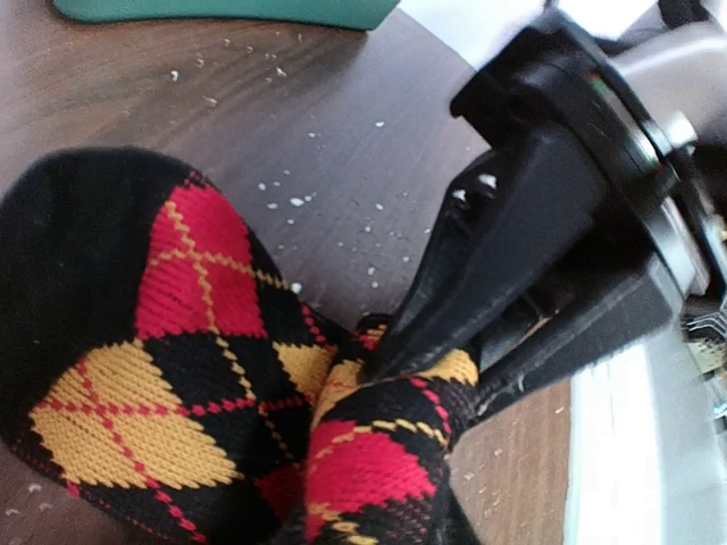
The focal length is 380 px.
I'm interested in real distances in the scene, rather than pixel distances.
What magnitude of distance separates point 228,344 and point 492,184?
86 mm

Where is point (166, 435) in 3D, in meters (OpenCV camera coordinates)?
(-0.045, 0.033, 0.069)

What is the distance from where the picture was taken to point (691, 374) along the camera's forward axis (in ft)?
1.363

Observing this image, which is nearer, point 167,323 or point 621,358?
point 167,323

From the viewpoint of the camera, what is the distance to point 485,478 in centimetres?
13.1

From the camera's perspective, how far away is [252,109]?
0.165 meters

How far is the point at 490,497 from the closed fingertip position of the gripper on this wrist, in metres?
0.064

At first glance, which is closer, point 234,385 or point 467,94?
point 234,385

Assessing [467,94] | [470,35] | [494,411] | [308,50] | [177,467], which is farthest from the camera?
[470,35]

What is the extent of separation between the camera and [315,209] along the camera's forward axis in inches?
6.12

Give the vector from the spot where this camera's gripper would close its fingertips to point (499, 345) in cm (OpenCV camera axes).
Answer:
(3.9, -3.2, 2.4)

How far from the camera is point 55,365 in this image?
0.062 m

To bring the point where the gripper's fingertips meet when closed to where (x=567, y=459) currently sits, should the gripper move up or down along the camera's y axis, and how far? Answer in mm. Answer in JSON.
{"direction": "down", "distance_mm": 39}

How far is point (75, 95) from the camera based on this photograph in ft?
0.361

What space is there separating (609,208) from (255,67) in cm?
19.2

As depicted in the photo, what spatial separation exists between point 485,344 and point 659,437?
0.269 metres

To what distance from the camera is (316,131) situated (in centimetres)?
18.4

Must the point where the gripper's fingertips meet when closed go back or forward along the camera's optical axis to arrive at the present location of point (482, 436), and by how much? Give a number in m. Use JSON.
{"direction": "forward", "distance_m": 0.049}

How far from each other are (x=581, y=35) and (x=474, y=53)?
0.551 metres

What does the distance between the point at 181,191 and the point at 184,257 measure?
0.016 metres

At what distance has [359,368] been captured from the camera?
9.3cm

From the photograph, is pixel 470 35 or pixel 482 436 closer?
pixel 482 436

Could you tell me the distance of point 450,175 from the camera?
0.795 feet

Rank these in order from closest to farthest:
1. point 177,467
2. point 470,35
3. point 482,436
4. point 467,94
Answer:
point 177,467 → point 467,94 → point 482,436 → point 470,35

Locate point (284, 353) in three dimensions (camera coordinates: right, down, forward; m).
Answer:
(-0.024, 0.019, 0.098)

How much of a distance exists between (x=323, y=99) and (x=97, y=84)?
0.126 metres

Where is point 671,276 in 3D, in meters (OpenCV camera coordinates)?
(0.076, -0.002, 0.077)
